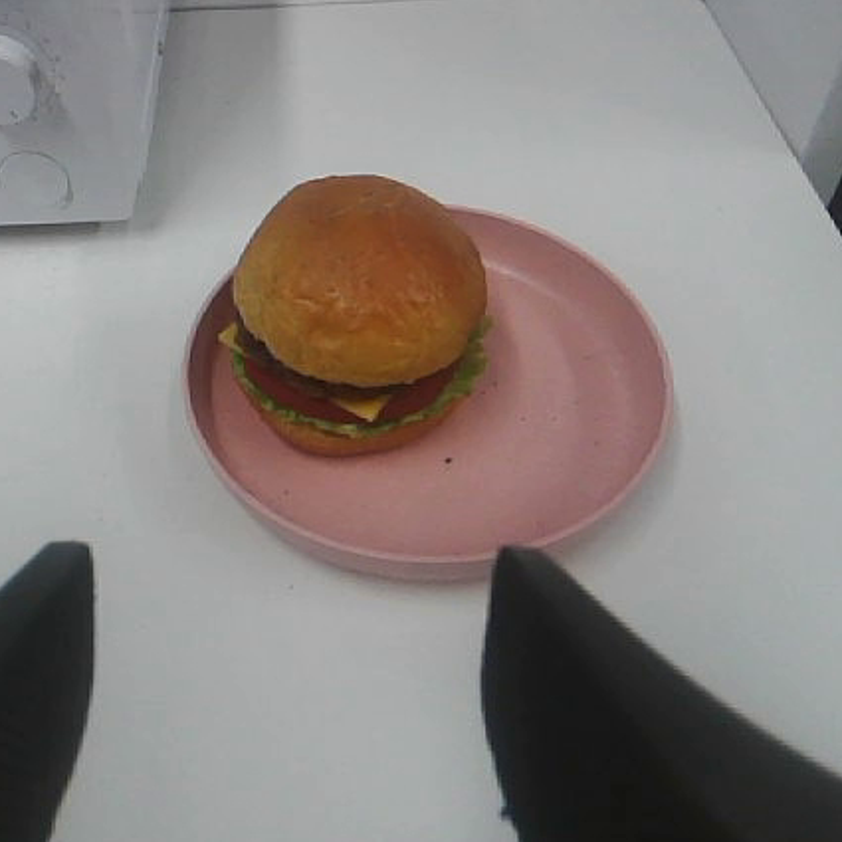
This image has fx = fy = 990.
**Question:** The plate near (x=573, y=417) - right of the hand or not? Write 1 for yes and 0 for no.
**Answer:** 1

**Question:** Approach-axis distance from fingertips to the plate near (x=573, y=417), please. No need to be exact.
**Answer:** About 28 centimetres.

